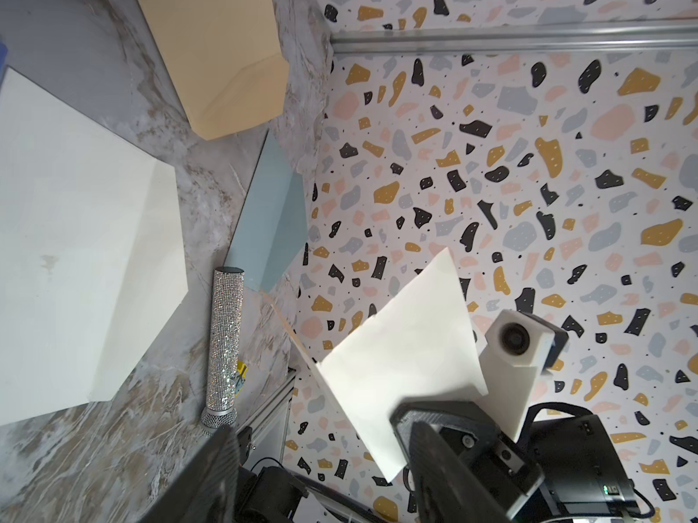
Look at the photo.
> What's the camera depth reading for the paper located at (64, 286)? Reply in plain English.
Seen from the camera, the paper located at (64, 286) lies at a depth of 9.1 inches.
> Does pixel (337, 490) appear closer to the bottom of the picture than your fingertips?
Yes.
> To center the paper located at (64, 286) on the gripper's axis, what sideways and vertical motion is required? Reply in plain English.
The sideways and vertical offset from the gripper's axis to the paper located at (64, 286) is 8.0 inches to the left and 1.1 inches down.
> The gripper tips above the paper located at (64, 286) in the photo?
No.
